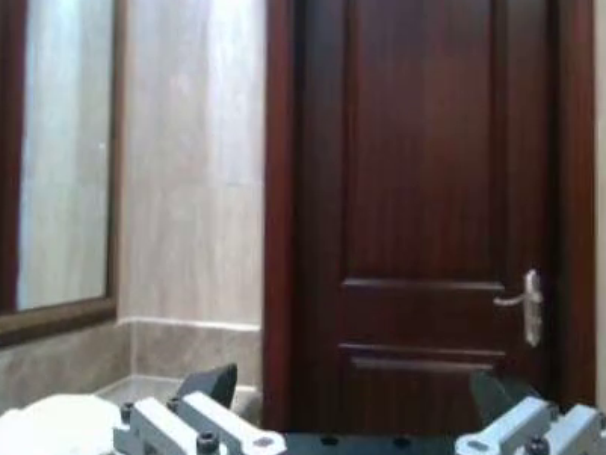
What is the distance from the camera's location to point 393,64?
4.591 feet

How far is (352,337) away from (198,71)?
0.723 meters

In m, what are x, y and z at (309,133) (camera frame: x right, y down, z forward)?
(0.020, -0.207, 1.449)

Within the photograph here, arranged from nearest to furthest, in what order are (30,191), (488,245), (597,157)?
(597,157)
(488,245)
(30,191)

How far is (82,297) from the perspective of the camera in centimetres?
147.3

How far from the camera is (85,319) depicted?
120.7 centimetres

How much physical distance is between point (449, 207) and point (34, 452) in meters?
1.051

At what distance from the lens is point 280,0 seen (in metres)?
1.348

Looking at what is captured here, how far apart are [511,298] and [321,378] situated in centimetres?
55.8

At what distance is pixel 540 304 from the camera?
128.5cm

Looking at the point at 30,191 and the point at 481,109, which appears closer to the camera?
the point at 481,109

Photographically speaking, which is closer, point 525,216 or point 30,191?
point 525,216

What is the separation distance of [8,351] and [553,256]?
1278 millimetres

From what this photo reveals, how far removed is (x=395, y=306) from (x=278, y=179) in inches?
16.67

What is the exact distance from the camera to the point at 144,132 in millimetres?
1453

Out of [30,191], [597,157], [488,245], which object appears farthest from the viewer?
[30,191]

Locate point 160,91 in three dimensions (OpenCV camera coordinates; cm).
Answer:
(-41.0, -29.7, 144.9)

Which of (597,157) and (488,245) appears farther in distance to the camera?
(488,245)

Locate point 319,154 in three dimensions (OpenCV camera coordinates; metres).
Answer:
(0.051, -0.159, 1.441)

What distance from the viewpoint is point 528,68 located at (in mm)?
1310

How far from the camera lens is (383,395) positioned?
54.82 inches

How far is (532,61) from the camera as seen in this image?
4.291 feet

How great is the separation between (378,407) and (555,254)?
1.879 ft
